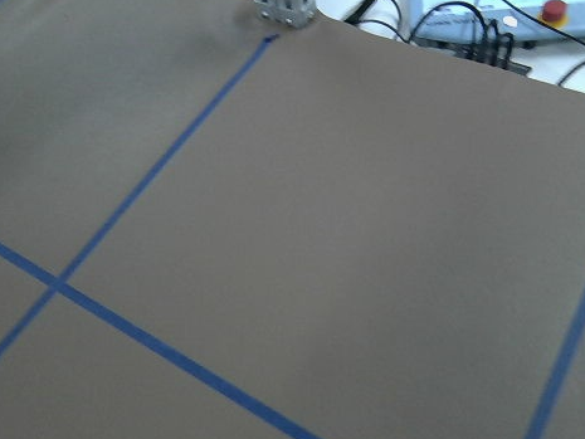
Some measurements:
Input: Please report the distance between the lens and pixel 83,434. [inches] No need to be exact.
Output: 18 in
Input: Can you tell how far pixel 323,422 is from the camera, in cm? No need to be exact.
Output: 42 cm
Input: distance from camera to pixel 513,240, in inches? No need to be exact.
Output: 19 in
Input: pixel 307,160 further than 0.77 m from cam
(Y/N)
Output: N
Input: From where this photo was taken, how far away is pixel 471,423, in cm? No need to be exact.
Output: 40 cm
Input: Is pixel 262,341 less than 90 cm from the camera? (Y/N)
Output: Y
